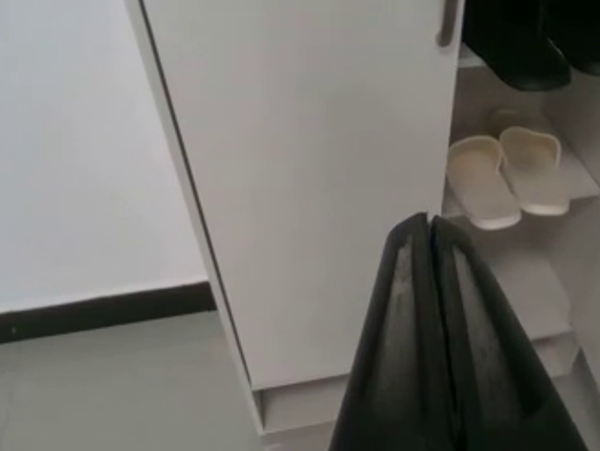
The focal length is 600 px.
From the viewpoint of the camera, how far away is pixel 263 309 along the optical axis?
696 millimetres

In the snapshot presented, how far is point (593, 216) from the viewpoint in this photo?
0.778 metres

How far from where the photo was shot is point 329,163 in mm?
566

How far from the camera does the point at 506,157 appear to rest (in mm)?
772

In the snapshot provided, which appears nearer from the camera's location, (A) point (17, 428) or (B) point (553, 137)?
(B) point (553, 137)

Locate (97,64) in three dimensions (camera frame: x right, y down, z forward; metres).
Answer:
(-0.242, -0.193, 0.779)

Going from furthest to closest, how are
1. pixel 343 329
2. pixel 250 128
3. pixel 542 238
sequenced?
pixel 542 238, pixel 343 329, pixel 250 128

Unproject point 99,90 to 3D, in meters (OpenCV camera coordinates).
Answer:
(-0.247, -0.167, 0.802)

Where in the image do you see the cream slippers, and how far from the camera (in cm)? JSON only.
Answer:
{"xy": [511, 176], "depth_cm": 75.4}

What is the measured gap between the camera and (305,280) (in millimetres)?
673

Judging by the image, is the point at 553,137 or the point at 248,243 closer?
the point at 248,243

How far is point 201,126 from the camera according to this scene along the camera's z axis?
51.8 cm

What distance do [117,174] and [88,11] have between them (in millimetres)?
230

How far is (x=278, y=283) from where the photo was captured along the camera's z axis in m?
0.670

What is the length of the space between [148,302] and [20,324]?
0.207m

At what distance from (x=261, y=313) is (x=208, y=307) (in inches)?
15.76

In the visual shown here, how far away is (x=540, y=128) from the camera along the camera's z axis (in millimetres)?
835

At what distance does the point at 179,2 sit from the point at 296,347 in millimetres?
449
